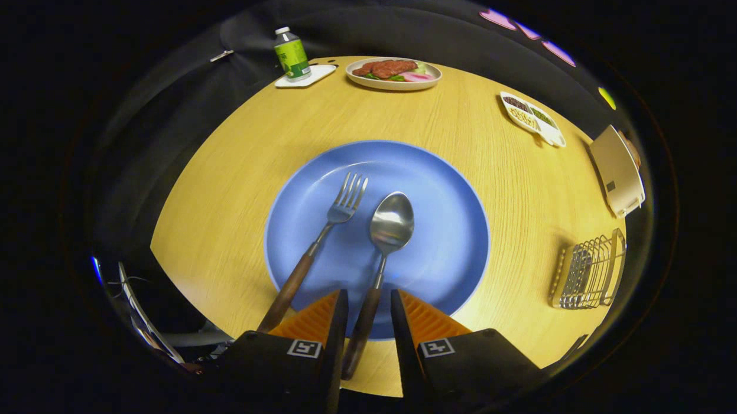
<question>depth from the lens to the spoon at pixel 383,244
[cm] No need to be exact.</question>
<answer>17 centimeters</answer>
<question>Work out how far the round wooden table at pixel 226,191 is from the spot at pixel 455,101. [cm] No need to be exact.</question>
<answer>43 centimeters</answer>
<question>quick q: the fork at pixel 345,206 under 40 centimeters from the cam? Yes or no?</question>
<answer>yes</answer>
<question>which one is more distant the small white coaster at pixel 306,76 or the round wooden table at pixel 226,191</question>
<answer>the small white coaster</answer>
